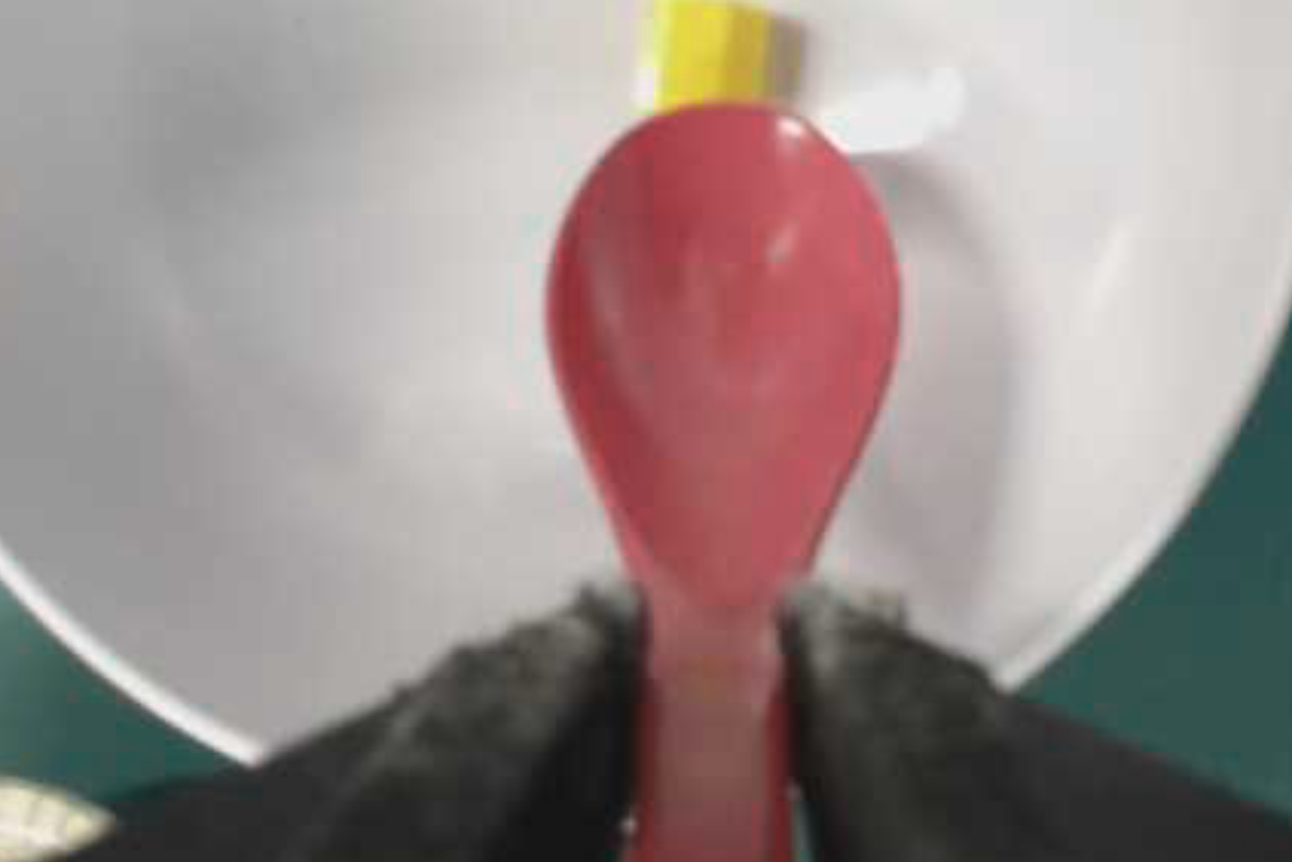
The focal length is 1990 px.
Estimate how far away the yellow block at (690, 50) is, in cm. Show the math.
Real size ~ 1.4 cm
Endpoints: (646, 50), (765, 50)
Apparent size = 765 - 646 = 119 px
Depth = focal length * real size / apparent size = 1990 * 1.4 / 119 = 23.4 cm
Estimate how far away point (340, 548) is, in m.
0.215
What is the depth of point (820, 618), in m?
0.138
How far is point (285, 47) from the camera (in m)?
0.228
